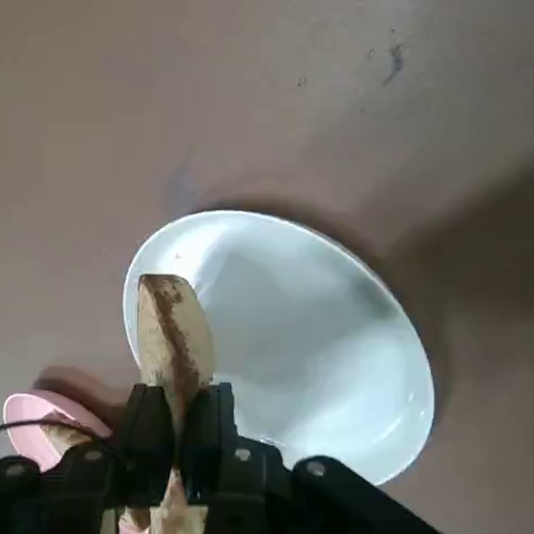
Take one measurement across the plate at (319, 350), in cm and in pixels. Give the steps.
Real size: about 17.7 cm
Edge pixels: (148, 239), (427, 435)
Size in pixels = sqrt((427 - 148)^2 + (435 - 239)^2) = 341 px
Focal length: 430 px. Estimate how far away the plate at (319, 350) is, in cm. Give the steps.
Depth = focal length * real size / size in pixels = 430 * 17.7 / 341 = 22.3 cm
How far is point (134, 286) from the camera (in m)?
0.275
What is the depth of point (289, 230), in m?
0.200
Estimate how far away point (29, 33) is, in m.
0.248
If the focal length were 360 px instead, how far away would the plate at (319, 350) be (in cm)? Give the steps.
Depth = focal length * real size / size in pixels = 360 * 17.7 / 341 = 18.7 cm
